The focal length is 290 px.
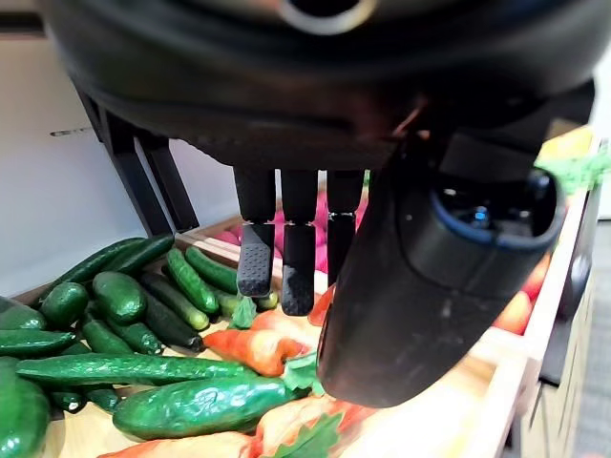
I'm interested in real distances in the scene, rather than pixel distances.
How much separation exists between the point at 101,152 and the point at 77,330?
391mm

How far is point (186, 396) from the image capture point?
245 millimetres

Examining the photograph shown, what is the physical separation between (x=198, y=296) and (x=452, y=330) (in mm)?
387

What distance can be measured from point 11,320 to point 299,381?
1.196ft

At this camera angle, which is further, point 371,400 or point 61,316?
point 61,316

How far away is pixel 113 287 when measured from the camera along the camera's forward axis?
38.6 cm

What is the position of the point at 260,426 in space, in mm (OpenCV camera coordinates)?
(-42, 129, 203)

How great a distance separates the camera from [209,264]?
0.439 m

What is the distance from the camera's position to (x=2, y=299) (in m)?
0.391

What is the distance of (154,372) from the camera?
283 mm

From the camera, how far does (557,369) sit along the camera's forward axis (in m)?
0.283

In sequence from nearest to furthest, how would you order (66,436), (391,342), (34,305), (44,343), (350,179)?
(391,342) → (350,179) → (66,436) → (44,343) → (34,305)

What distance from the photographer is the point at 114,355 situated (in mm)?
293

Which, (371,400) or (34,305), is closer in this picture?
(371,400)

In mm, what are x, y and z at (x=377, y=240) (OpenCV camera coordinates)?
(12, 0, 61)

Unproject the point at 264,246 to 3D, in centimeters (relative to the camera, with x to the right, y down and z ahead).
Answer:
(-2.6, 0.3, 13.7)

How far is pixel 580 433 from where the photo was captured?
2.332ft

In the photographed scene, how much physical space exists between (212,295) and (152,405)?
16.4cm

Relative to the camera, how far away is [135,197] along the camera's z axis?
61.1 centimetres

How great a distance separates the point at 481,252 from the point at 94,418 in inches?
14.55

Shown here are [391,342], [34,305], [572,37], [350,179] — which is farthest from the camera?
[34,305]

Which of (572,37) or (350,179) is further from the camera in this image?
(350,179)

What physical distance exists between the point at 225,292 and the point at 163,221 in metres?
0.353
